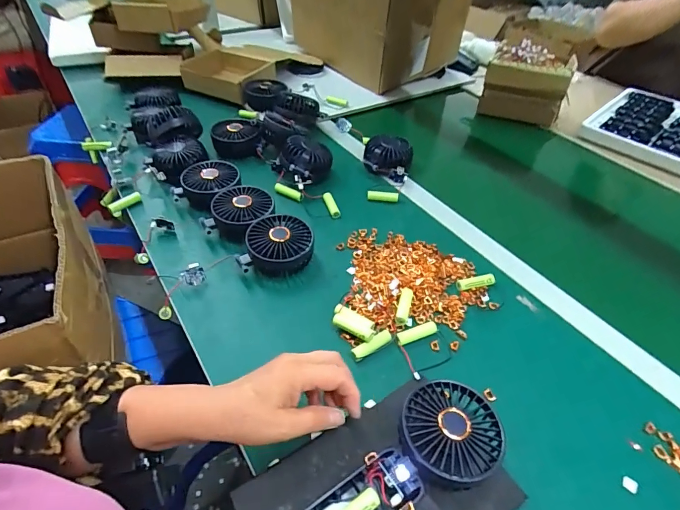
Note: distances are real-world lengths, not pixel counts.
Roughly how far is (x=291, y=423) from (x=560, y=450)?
26.8 centimetres

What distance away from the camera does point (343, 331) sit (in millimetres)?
451

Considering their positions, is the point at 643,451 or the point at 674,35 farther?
the point at 674,35

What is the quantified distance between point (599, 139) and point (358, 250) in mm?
634

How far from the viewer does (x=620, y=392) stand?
417 millimetres

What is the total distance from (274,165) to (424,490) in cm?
52.6

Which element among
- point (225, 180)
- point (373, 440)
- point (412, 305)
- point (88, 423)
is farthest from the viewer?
point (225, 180)

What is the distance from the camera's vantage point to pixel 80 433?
30.3cm

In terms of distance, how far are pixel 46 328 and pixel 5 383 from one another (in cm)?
7.8

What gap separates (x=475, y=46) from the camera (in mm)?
1130

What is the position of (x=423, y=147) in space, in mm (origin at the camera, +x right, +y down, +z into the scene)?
(205, -264, 969)

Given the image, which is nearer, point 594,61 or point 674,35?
point 674,35

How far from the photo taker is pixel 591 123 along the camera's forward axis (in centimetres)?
82.7

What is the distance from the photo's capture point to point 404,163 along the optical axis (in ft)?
2.224

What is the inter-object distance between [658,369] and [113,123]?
901 mm

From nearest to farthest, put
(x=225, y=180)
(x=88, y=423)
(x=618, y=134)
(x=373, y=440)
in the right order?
1. (x=88, y=423)
2. (x=373, y=440)
3. (x=225, y=180)
4. (x=618, y=134)

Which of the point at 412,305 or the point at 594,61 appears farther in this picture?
the point at 594,61

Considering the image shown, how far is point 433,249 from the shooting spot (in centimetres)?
56.0

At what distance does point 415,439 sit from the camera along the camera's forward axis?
32.9cm

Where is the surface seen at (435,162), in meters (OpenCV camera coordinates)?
(0.240, -0.234, 0.992)

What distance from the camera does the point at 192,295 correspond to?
0.485m

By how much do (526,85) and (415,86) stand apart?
0.891 ft

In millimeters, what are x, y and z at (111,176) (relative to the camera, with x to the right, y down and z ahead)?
(-367, -126, 630)
